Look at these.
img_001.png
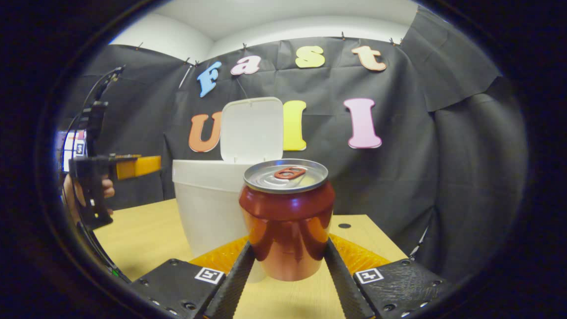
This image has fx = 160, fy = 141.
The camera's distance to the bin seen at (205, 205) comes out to two hundred twenty-seven millimetres.
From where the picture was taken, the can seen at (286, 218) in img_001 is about seventy-eight millimetres away.
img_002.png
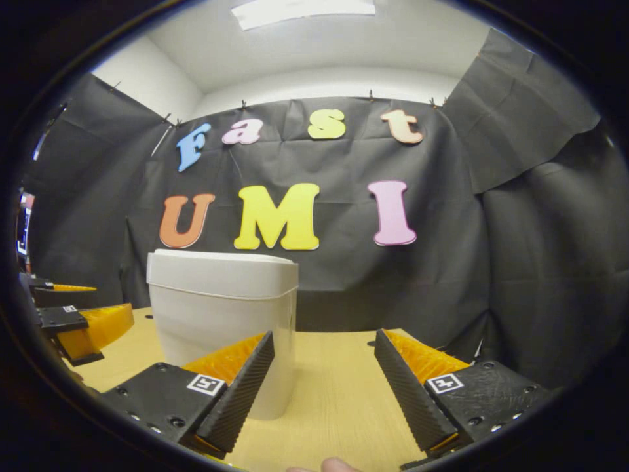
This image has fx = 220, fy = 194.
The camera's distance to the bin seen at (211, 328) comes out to one hundred ninety-five millimetres.
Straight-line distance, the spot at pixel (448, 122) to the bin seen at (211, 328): one thousand three hundred eight millimetres.
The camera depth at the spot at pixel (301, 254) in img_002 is eight hundred one millimetres.
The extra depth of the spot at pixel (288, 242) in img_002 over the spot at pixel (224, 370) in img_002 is seven hundred thirty-two millimetres.
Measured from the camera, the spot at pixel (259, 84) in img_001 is eight hundred ninety-nine millimetres away.
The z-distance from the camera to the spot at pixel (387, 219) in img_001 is six hundred thirty-nine millimetres.
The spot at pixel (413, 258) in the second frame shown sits seven hundred thirty-three millimetres from the camera.
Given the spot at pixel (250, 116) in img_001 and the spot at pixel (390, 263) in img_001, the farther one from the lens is the spot at pixel (250, 116) in img_001.
